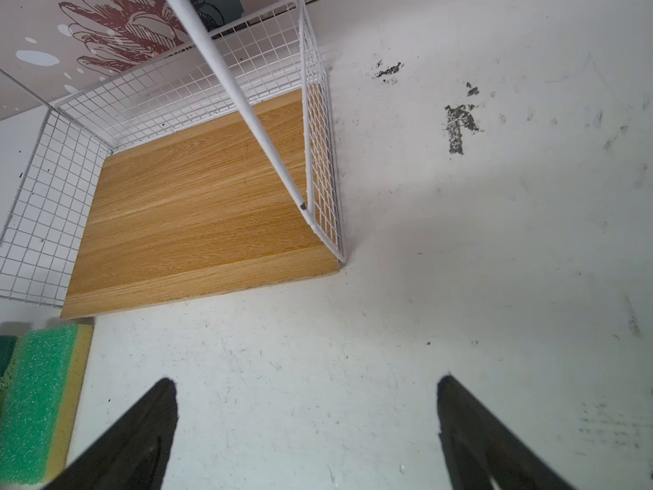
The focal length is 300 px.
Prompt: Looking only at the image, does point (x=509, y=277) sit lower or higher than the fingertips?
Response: Higher.

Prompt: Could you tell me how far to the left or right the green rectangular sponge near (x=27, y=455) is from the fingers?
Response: 23.2cm left.

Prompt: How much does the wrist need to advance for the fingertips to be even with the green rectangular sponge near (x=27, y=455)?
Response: 8.0cm.

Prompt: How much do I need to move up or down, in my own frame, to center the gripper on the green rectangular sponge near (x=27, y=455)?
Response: 18.9cm down.

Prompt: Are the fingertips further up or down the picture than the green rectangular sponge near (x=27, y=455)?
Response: Up.

